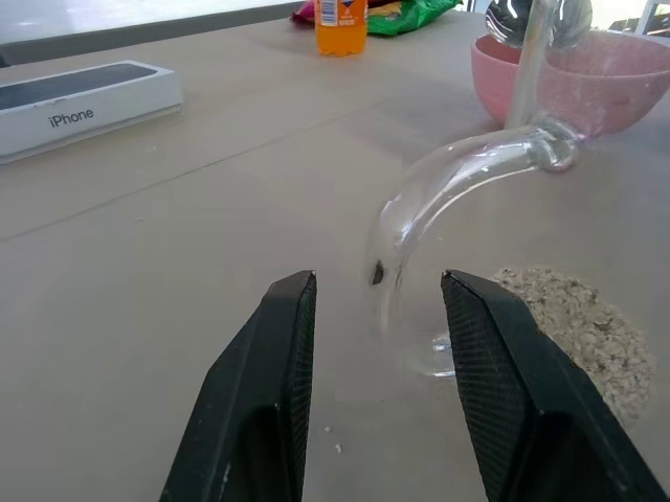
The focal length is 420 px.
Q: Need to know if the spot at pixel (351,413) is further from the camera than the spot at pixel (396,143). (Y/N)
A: N
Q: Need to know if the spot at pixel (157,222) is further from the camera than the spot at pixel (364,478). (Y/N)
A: Y
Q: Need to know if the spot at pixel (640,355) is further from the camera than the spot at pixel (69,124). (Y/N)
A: N
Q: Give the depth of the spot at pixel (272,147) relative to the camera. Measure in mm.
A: approximately 291 millimetres
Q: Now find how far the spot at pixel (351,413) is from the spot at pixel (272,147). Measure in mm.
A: approximately 218 millimetres
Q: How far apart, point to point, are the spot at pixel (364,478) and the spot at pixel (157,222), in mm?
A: approximately 172 millimetres
